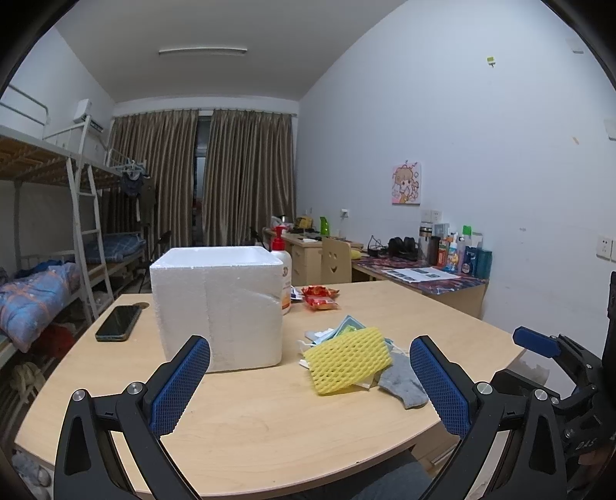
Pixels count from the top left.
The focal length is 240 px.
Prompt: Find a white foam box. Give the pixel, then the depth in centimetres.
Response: <220, 308>, 28.5 cm

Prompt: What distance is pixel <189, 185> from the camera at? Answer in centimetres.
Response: 321.1 cm

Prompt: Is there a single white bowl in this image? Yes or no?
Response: no

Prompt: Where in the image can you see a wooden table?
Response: <270, 423>

